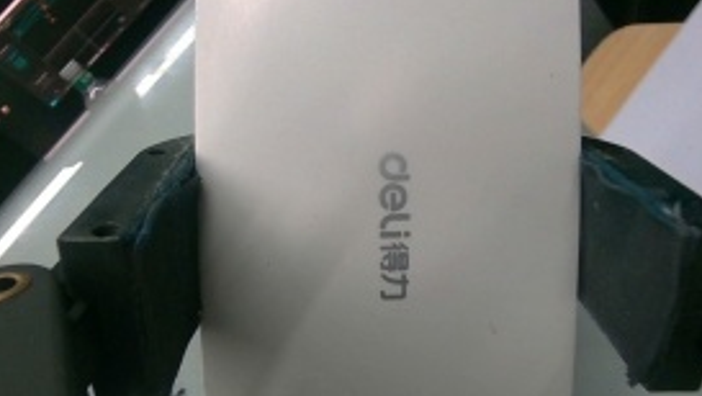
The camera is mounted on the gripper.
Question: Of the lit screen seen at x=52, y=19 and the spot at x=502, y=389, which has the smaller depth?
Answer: The spot at x=502, y=389.

